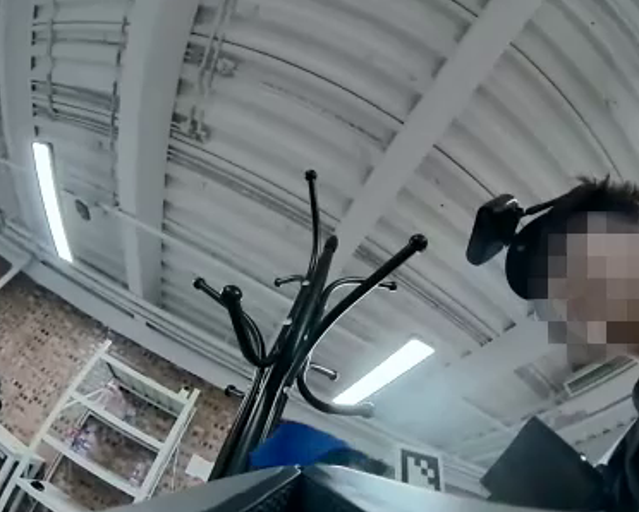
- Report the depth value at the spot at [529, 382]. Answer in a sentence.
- It's 2.21 m away.
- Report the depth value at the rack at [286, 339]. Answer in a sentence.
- It's 0.33 m away.
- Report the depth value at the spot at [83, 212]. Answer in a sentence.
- It's 1.74 m away.
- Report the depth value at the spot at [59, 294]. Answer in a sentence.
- It's 2.43 m away.
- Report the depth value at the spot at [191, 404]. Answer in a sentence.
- It's 1.78 m away.
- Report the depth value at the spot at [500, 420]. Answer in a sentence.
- It's 2.63 m away.
